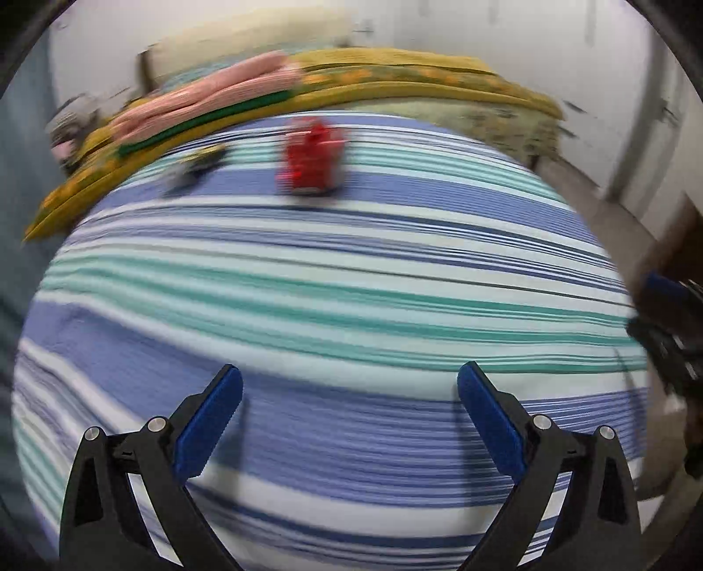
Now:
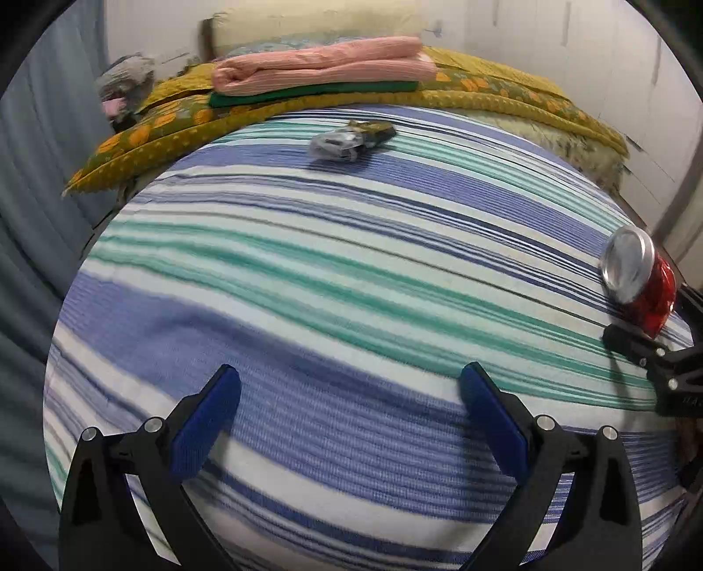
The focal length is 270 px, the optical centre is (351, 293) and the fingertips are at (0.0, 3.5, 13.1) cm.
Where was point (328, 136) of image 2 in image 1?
[169, 170]
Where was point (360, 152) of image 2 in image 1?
[200, 175]
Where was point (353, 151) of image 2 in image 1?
[189, 177]
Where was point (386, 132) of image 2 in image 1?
[219, 151]
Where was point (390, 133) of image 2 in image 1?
[223, 151]
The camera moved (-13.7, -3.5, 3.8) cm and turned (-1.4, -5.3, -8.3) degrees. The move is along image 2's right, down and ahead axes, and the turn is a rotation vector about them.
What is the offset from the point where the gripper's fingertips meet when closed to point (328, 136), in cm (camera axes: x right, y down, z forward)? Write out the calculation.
In image 1: (169, 170)
Lens distortion: too large to triangulate
Depth ≈ 19.9 cm
Right of the camera ≈ -1.9 cm
Down from the camera ≈ -13.2 cm
Offset = (right, down, depth) - fingertips = (-1.9, -13.2, 19.9) - (0.0, 3.5, 13.1) = (-1.9, -16.7, 6.8) cm
Between the fingers? no
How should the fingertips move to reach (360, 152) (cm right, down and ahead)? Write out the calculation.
In image 1: (200, 175)
Lens distortion: too large to triangulate
Depth ≈ 21.5 cm
Right of the camera ≈ 0.9 cm
Down from the camera ≈ -12.4 cm
Offset = (right, down, depth) - fingertips = (0.9, -12.4, 21.5) - (0.0, 3.5, 13.1) = (0.9, -15.9, 8.4) cm
Between the fingers? no
